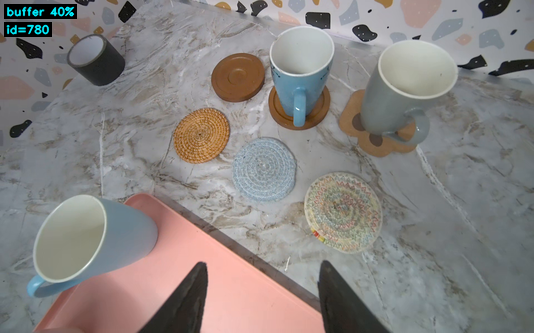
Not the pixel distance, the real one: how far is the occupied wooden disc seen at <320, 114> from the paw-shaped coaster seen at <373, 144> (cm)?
9.5cm
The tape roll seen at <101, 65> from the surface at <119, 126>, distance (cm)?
13.6cm
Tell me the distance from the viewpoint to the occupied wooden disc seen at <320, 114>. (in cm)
31.9cm
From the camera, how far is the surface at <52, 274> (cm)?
19.2cm
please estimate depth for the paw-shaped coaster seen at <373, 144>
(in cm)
29.4cm
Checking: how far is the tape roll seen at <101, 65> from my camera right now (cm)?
39.9cm
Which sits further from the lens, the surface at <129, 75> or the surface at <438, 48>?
the surface at <129, 75>
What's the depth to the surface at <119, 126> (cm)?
38.3cm
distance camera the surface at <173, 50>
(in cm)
44.0cm
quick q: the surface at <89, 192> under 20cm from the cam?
no
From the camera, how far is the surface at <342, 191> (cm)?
27.6cm
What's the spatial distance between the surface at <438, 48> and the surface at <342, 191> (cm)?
19.3cm
